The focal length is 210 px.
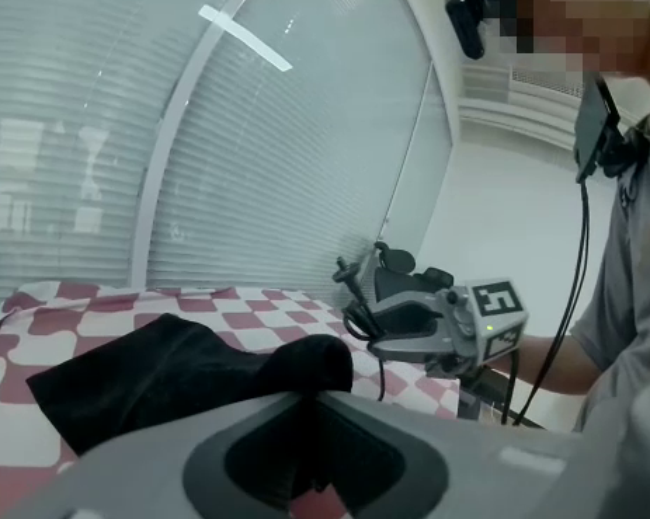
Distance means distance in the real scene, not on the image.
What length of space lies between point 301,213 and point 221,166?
31.1 centimetres

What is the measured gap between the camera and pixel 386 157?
1.016 metres

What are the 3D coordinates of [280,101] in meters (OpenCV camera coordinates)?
(-0.112, -0.435, 0.510)

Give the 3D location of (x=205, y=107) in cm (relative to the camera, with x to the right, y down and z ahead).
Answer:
(-25.0, -34.4, 37.9)

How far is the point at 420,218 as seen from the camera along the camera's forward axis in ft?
5.737

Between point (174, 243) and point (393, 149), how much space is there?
108.3cm

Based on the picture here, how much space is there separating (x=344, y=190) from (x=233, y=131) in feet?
1.622

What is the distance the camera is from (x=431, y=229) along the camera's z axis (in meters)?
2.061

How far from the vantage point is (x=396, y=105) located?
0.943m

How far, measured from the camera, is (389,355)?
0.221m

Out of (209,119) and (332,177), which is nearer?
(209,119)

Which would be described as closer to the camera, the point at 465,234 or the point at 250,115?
the point at 250,115

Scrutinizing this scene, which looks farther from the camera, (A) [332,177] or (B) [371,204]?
(B) [371,204]

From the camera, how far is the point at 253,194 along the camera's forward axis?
55.1cm

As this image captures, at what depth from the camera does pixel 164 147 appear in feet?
1.083

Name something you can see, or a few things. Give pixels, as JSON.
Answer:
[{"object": "black cloth bag", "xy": [162, 375]}]

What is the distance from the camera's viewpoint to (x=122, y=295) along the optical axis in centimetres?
28.8

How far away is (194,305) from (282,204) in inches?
15.32
